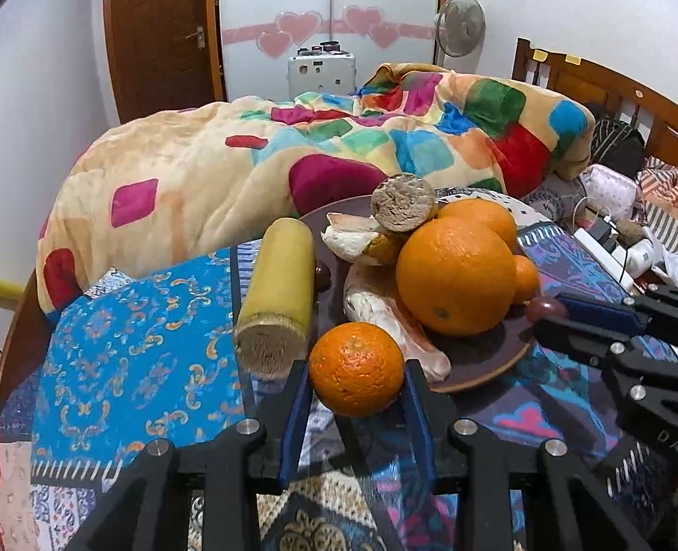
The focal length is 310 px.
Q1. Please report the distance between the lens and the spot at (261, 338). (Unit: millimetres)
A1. 126 mm.

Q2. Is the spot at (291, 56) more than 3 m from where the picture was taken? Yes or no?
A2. No.

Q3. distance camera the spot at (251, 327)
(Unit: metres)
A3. 0.123 m.

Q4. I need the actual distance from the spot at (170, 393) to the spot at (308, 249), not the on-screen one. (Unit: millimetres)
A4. 124 mm.

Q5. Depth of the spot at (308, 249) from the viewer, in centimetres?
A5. 18.5 cm.

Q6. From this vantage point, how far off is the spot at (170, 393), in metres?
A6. 0.157 m.

